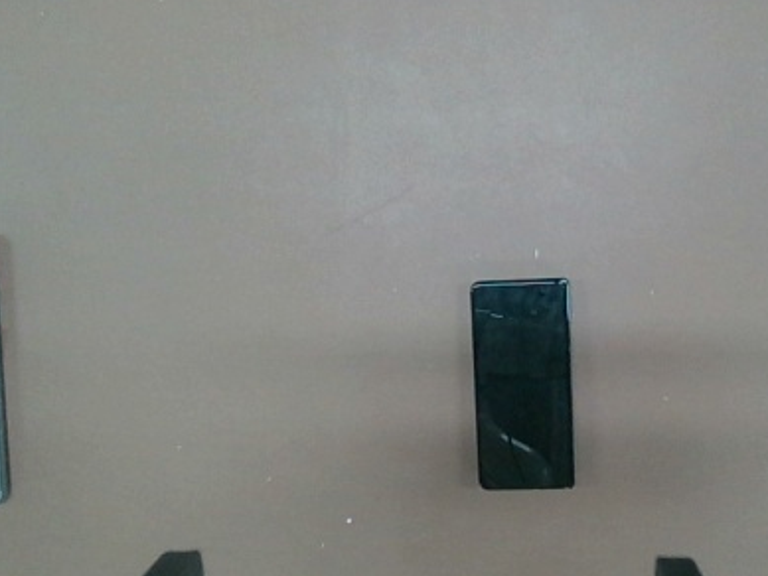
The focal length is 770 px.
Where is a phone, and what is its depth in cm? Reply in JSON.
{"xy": [524, 401], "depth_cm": 56.4}
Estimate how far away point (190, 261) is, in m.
0.573
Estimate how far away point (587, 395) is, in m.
0.575
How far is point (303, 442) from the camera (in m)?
0.585
